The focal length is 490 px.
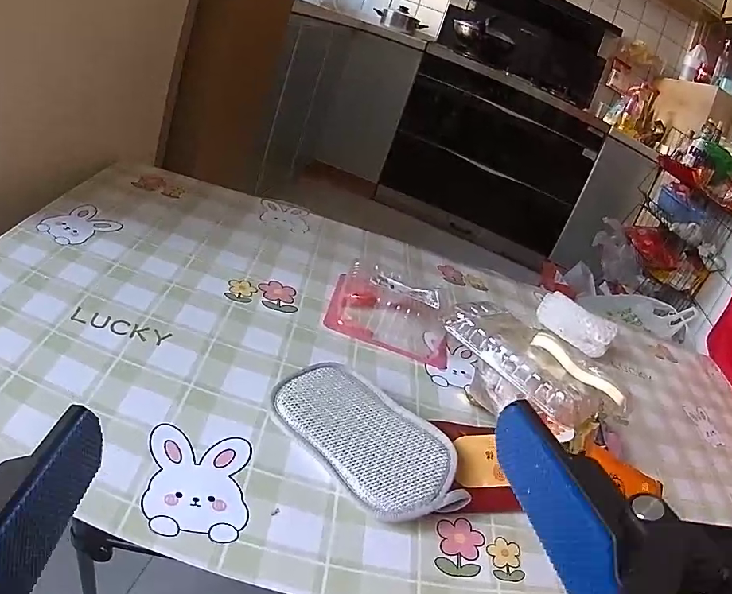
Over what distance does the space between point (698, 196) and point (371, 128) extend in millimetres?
1471

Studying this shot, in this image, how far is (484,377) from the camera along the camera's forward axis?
0.47 metres

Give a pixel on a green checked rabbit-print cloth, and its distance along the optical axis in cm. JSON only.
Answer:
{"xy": [108, 294], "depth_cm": 42.2}

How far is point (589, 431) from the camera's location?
0.44m

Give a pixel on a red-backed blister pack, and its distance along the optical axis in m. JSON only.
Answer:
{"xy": [379, 314], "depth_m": 0.565}

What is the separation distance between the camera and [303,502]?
1.059 feet

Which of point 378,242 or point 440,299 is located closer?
point 440,299

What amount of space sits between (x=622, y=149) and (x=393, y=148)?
108.5 centimetres

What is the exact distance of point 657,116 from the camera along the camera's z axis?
2075mm

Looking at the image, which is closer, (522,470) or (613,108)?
(522,470)

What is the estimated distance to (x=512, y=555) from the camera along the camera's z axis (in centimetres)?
33.9

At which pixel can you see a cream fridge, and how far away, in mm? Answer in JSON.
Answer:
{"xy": [44, 56], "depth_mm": 450}

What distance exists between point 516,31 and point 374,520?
8.349 ft

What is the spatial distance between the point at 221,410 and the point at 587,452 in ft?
1.09

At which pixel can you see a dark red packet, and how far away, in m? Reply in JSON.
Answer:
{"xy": [482, 473], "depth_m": 0.378}

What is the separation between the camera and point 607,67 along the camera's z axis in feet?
7.20

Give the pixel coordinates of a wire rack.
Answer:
[689,215]

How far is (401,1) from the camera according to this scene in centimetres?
235.1

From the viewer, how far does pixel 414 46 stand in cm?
196.5

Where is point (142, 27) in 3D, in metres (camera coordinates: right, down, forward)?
(-0.328, -0.411, 0.605)

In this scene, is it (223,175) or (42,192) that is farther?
(223,175)

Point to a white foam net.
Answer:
[578, 322]

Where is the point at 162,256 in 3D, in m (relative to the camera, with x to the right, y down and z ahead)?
(-0.223, -0.044, 0.506)
